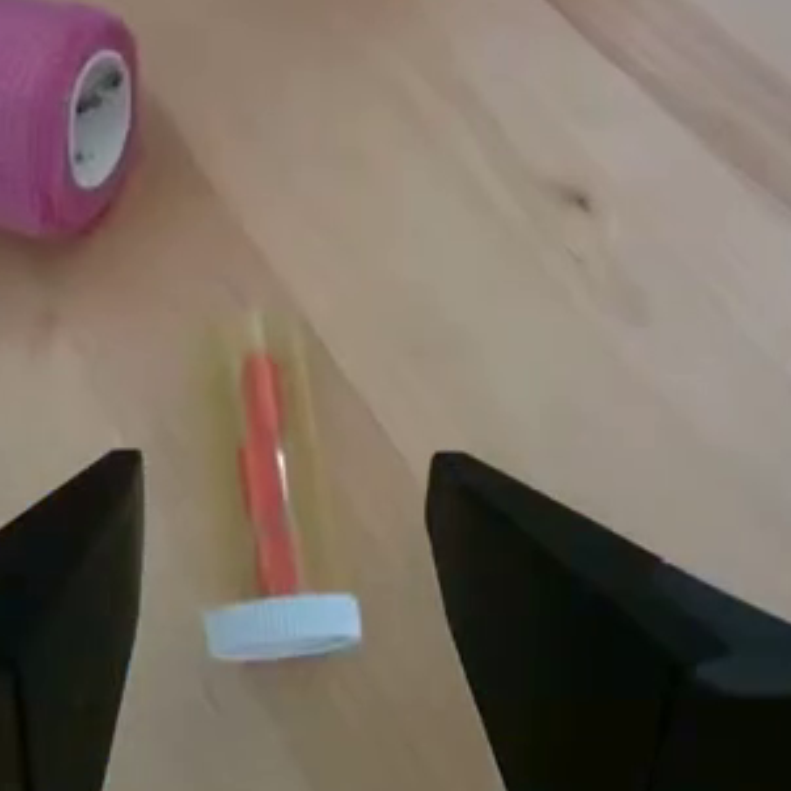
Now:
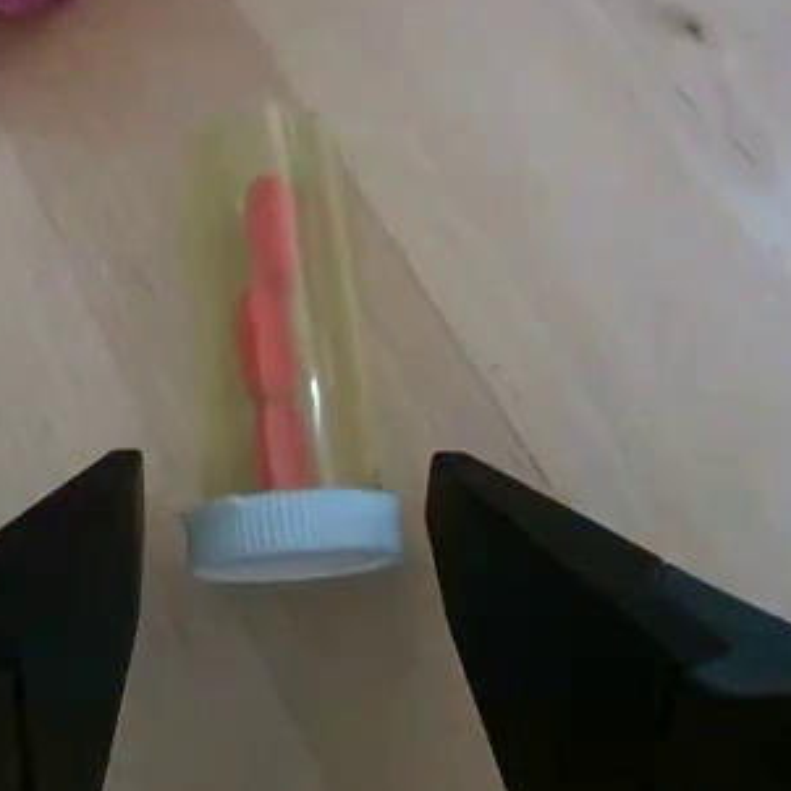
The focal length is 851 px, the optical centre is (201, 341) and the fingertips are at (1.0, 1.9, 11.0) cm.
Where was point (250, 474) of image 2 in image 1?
[252, 585]
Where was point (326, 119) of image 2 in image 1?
[300, 296]
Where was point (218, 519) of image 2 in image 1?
[231, 618]
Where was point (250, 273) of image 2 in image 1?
[244, 431]
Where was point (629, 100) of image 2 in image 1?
[533, 266]
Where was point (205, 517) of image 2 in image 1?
[221, 616]
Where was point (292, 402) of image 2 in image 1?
[279, 529]
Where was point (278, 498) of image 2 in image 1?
[272, 601]
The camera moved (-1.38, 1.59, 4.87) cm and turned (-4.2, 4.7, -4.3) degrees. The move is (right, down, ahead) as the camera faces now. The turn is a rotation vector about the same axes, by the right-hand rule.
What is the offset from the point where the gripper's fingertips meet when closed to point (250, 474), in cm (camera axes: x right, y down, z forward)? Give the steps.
Same point in image 1: (252, 585)
Lens distortion: small
Corrected for the turn = (252, 585) rotated by (4.2, -4.7, 4.3) degrees = (166, 519)
Disparity in x = 166 - 250 = -84 px
Pixels from centre = 166 - 201 = -35 px
Depth = (focal length × move right - pixels from centre × move ahead) / disparity = (851 × (-1.38) - (-35) × 4.87) / (-84) = (-1174.38 - (-170.45)) / (-84) = -1003.93 / (-84) = 12.0 cm
Right of the camera = (x - centre x) × depth / focal length = (250 - 201) × 12.0 / 851 = 0.7 cm
Down from the camera = (y - centre y) × depth / focal length = (474 - 341) × 12.0 / 851 = 1.9 cm
From the fingertips = (right, down, depth) - fingertips = (0.7, 1.9, 12.0) - (1.0, 1.9, 11.0) = (-0.3, 0.0, 1.0) cm
Would the fingertips close on that exact spot? maybe
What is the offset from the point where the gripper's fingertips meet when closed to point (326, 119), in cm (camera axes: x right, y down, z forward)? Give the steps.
Same point in image 1: (300, 296)
Lens distortion: small
Corrected for the turn = (300, 296) rotated by (4.2, -4.7, 4.3) degrees = (236, 239)
Disparity in y = 239 - 119 = 120 px
Pixels from centre = 239 - 341 = -102 px
Depth = (focal length × move down - pixels from centre × move ahead) / disparity = (851 × 1.59 - (-102) × 4.87) / 120 = (1353.09 - (-496.74)) / 120 = 1849.83 / 120 = 15.4 cm
Right of the camera = (x - centre x) × depth / focal length = (326 - 201) × 15.4 / 851 = 2.3 cm
Down from the camera = (y - centre y) × depth / focal length = (119 - 341) × 15.4 / 851 = -4.0 cm
From the fingertips = (right, down, depth) - fingertips = (2.3, -4.0, 15.4) - (1.0, 1.9, 11.0) = (1.3, -5.9, 4.4) cm
Would the fingertips close on that exact spot? no
